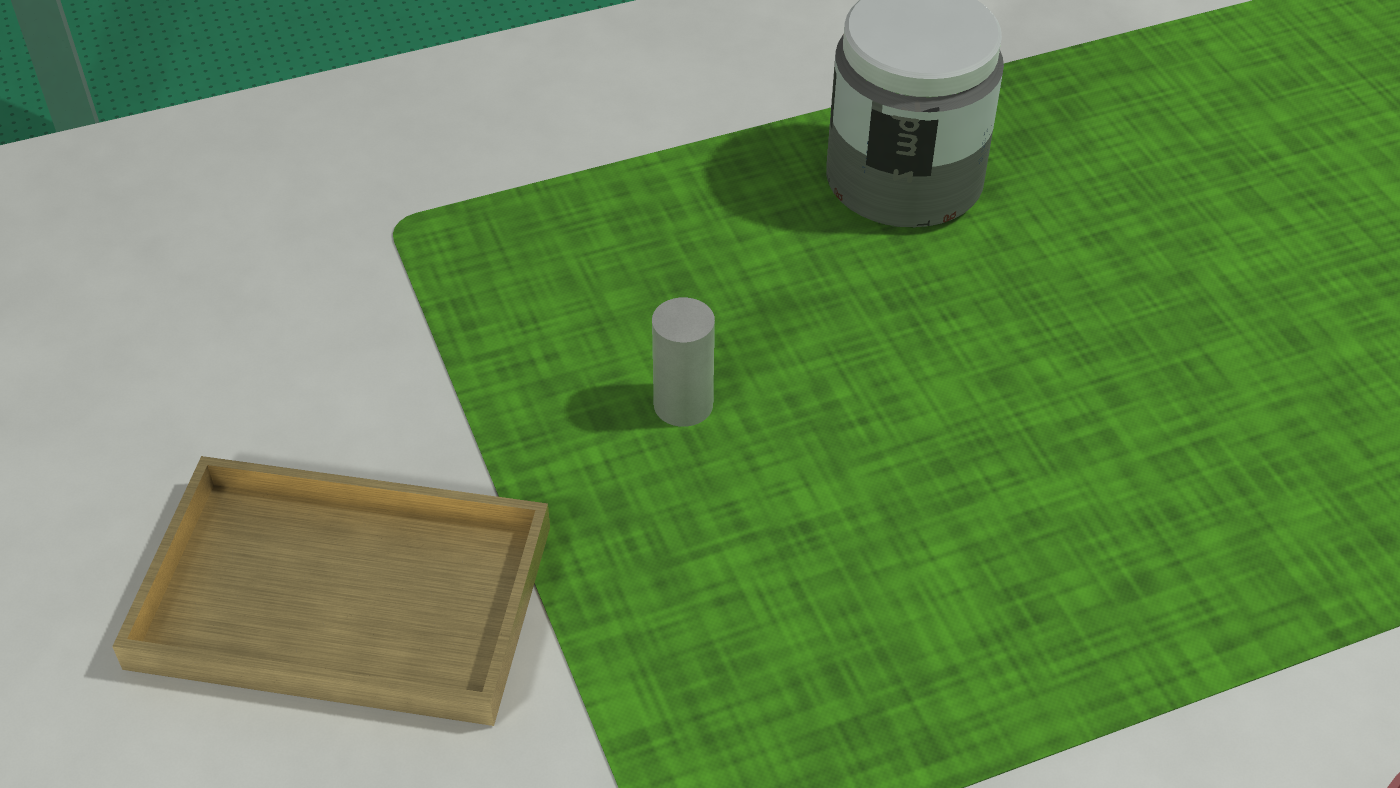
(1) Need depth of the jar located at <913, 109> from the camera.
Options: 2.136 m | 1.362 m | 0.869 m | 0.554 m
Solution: 0.869 m
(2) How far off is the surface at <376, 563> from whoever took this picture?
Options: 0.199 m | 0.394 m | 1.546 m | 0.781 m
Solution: 0.781 m
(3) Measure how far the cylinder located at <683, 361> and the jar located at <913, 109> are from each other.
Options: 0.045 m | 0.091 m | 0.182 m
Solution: 0.182 m
